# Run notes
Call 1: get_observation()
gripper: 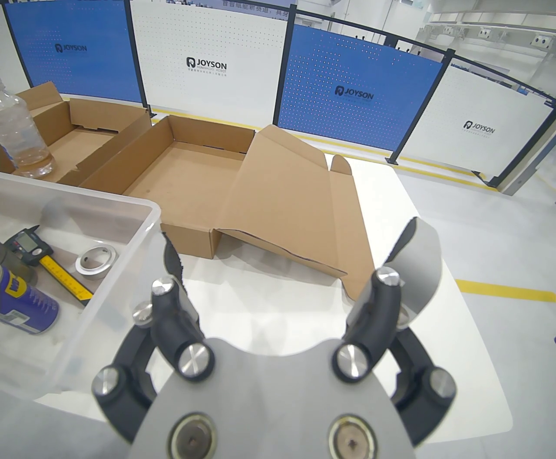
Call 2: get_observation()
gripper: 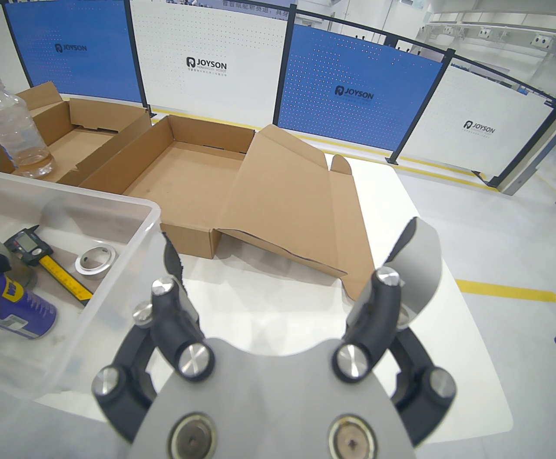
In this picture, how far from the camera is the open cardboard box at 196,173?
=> ~0.45 meters
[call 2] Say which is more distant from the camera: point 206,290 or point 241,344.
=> point 206,290
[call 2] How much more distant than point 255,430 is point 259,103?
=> ~2.19 meters
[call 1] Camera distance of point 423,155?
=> ~2.42 meters
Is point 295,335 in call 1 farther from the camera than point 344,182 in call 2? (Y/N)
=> N
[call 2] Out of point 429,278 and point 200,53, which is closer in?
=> point 429,278
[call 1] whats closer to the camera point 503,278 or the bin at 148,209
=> the bin at 148,209
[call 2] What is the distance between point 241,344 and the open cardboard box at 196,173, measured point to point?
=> ~0.35 meters
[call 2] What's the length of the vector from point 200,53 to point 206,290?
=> ~2.48 meters
